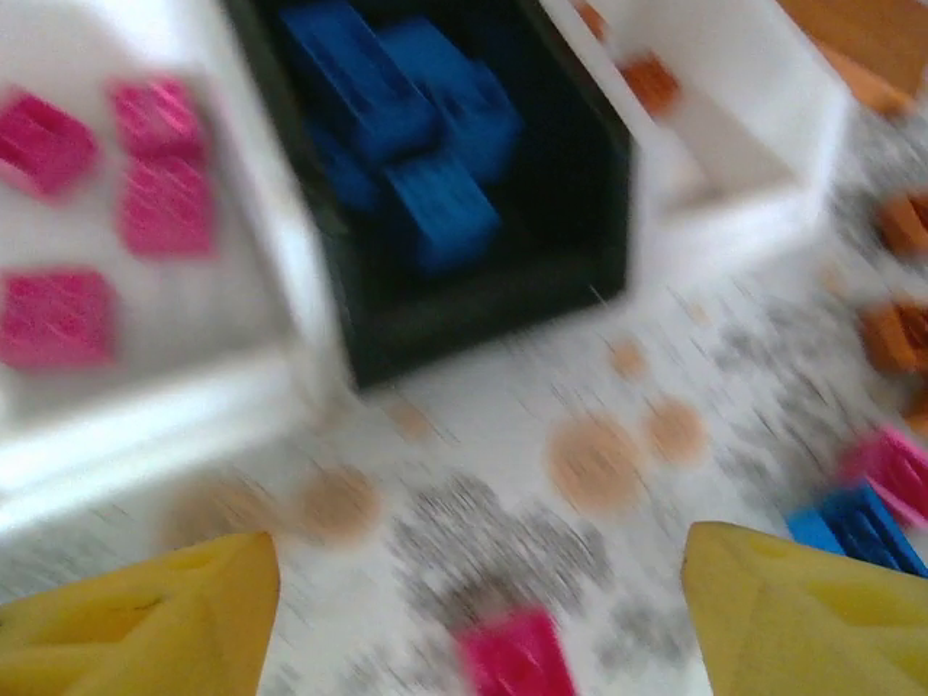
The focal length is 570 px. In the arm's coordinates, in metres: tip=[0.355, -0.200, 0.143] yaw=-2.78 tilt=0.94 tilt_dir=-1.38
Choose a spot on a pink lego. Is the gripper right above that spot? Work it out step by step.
Pink lego: at (514, 659)
Where the gripper would land: (404, 596)
Error right in the picture ≈ 0.034 m
Error up in the picture ≈ -0.019 m
Picture right, in the arm's axes = (cos(yaw), sin(yaw)) = (cos(-2.78), sin(-2.78)) = (-0.935, -0.354)
Picture up, in the arm's axes = (-sin(yaw), cos(yaw)) = (0.354, -0.935)
Move = error right · picture right + error up · picture up = 0.034 · (-0.935, -0.354) + (-0.019) · (0.354, -0.935) = (-0.039, 0.006) m
New position = tip + move = (0.355, -0.200) + (-0.039, 0.006) = (0.316, -0.194) m
Length of the move = √((-0.039)² + 0.006²) = 0.039 m
Lined up (within 0.02 m)? 0.039 ≥ 0.02, so no
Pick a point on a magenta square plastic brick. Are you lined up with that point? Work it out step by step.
Magenta square plastic brick: at (55, 322)
Where the gripper would land: (404, 596)
Error right in the picture ≈ -0.127 m
Error up in the picture ≈ 0.085 m
Picture right, in the arm's axes = (cos(yaw), sin(yaw)) = (cos(-2.78), sin(-2.78)) = (-0.935, -0.354)
Picture up, in the arm's axes = (-sin(yaw), cos(yaw)) = (0.354, -0.935)
Move = error right · picture right + error up · picture up = -0.127 · (-0.935, -0.354) + 0.085 · (0.354, -0.935) = (0.149, -0.035) m
New position = tip + move = (0.355, -0.200) + (0.149, -0.035) = (0.504, -0.235) m
Length of the move = √(0.149² + (-0.035)²) = 0.153 m
Lined up (within 0.02 m)? 0.153 ≥ 0.02, so no
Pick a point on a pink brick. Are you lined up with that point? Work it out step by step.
Pink brick: at (166, 221)
Where the gripper would land: (404, 596)
Error right in the picture ≈ -0.101 m
Error up in the picture ≈ 0.132 m
Picture right, in the arm's axes = (cos(yaw), sin(yaw)) = (cos(-2.78), sin(-2.78)) = (-0.935, -0.354)
Picture up, in the arm's axes = (-sin(yaw), cos(yaw)) = (0.354, -0.935)
Move = error right · picture right + error up · picture up = -0.101 · (-0.935, -0.354) + 0.132 · (0.354, -0.935) = (0.141, -0.088) m
New position = tip + move = (0.355, -0.200) + (0.141, -0.088) = (0.496, -0.288) m
Length of the move = √(0.141² + (-0.088)²) = 0.166 m
Lined up (within 0.02 m)? 0.166 ≥ 0.02, so no
